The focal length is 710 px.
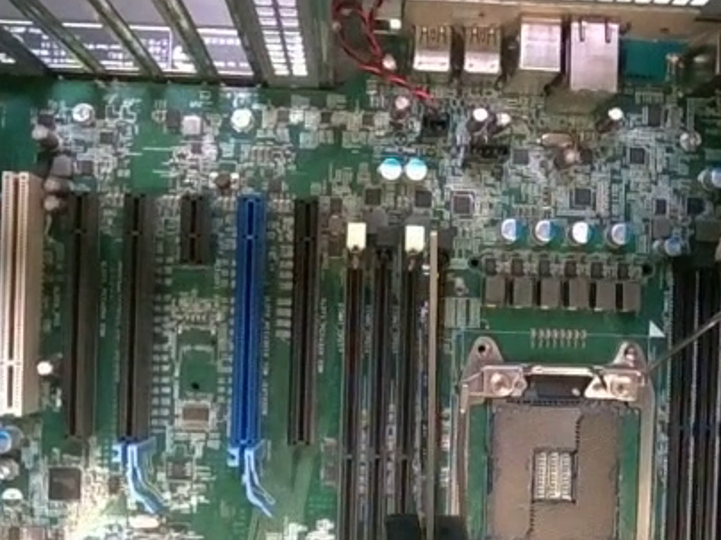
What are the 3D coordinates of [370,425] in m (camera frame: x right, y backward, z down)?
(0.004, -0.259, 0.058)

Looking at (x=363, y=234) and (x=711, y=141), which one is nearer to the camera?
(x=363, y=234)

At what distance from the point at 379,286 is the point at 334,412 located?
0.165ft

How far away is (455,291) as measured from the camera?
0.27 m

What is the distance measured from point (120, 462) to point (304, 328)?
8.4 centimetres

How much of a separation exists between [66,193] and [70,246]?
0.77 inches

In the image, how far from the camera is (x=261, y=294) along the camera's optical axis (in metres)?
0.26

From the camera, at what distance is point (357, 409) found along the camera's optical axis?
0.26 m

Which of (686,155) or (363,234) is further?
(686,155)

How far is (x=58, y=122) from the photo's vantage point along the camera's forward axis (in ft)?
0.87

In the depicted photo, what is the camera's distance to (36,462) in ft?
0.84

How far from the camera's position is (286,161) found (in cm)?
26.7

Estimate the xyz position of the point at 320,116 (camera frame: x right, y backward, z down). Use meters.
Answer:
(-0.015, -0.269, -0.057)

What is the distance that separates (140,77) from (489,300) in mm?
152

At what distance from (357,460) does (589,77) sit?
0.16 metres

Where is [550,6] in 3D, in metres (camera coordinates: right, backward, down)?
(0.063, -0.236, -0.087)

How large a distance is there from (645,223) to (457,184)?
0.242 feet

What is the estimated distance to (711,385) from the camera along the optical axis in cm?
26.4

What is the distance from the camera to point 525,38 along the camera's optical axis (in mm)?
244

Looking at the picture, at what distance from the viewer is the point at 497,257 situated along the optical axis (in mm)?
266
